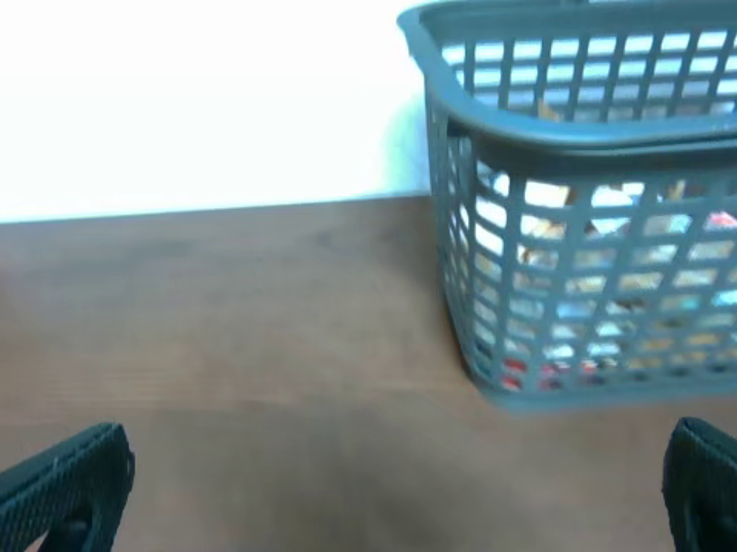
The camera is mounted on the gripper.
the packets at column 593, row 195 depth estimate - 0.28m
distance from camera to the spot at pixel column 370, row 417 - 0.43m
estimated 3D distance, the spot at pixel column 720, row 224 to the packets at column 593, row 195 - 0.09m
the spot at pixel column 269, row 144/the spot at pixel column 720, row 224 farther from lens - the spot at pixel column 269, row 144
